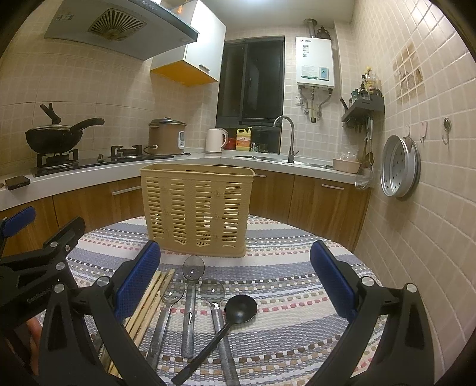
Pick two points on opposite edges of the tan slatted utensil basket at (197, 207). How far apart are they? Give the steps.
Actual size ≈ 16.2 cm
Edges: (192, 254), (198, 165)
Apparent size = √((198 − 192)² + (254 − 165)²) = 89 px
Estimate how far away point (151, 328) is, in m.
0.149
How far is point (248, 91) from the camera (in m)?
1.679
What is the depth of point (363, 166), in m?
0.892
